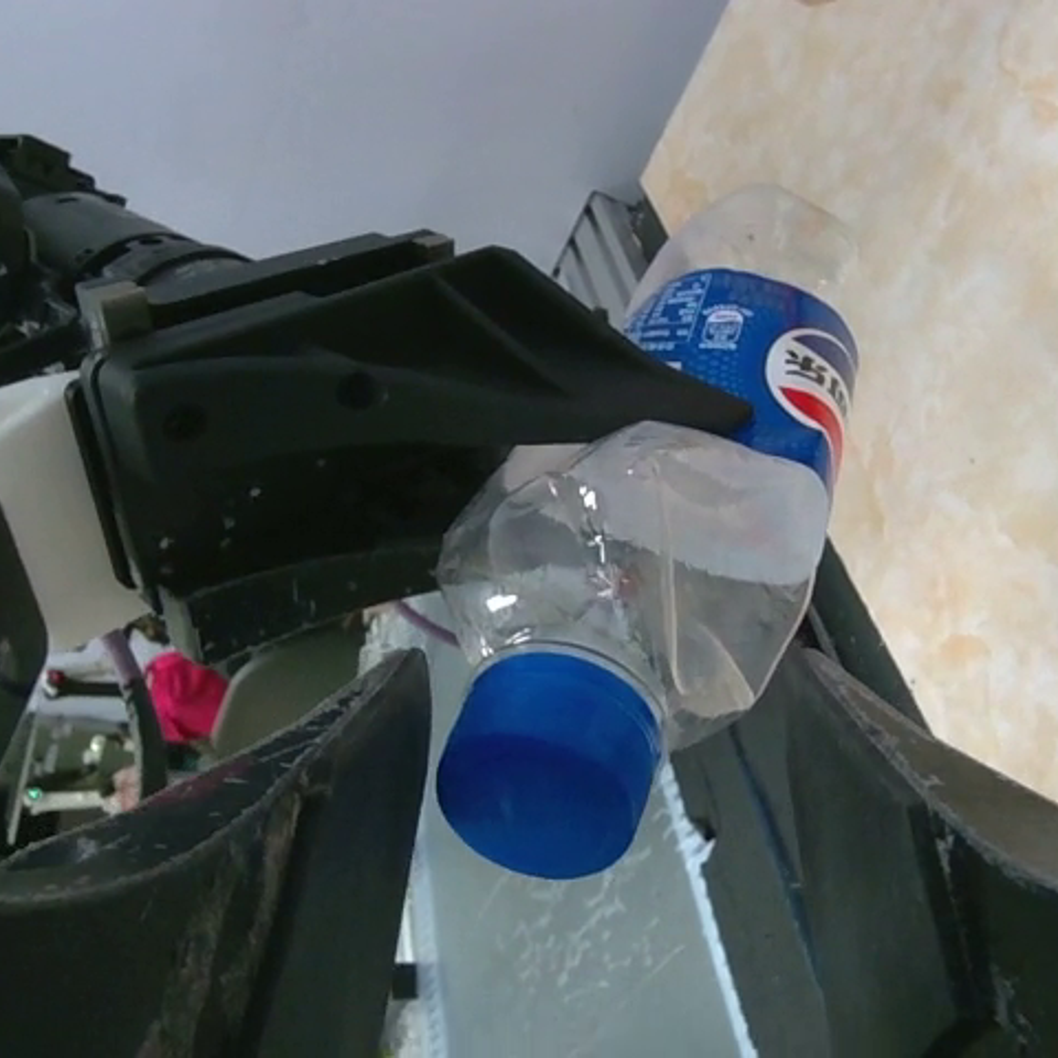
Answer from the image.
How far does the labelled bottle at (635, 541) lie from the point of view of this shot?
158 millimeters
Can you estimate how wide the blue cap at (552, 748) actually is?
28 millimeters
